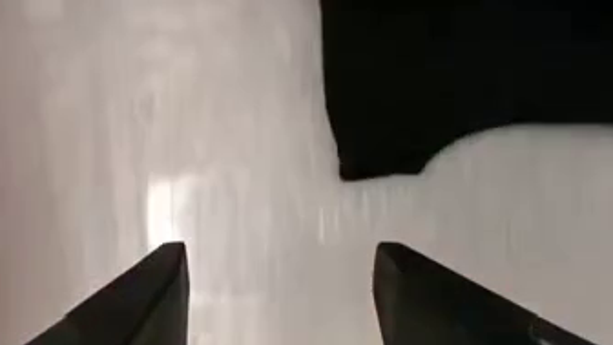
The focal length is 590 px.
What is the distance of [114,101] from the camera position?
0.382 m

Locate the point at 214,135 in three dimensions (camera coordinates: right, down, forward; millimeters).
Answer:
(-61, -24, 382)

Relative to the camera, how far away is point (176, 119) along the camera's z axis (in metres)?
0.382

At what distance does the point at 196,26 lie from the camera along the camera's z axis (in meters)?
0.390

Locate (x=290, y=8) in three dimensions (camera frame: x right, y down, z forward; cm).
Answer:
(-1.1, -10.9, 39.3)

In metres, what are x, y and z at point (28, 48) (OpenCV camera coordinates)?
(-0.192, -0.086, 0.385)

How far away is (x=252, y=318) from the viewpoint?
14.61 inches

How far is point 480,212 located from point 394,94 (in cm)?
9.1

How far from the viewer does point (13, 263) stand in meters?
0.368

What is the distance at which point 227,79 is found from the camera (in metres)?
0.387

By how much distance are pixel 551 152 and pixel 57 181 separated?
31.7cm

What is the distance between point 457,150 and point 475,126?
0.060ft

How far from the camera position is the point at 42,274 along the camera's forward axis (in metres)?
0.368

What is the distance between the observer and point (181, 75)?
0.386 metres

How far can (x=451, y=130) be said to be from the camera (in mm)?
385

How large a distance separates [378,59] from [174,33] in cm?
13.5

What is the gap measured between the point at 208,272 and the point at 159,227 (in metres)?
0.043

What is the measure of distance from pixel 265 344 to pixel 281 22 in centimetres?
20.8
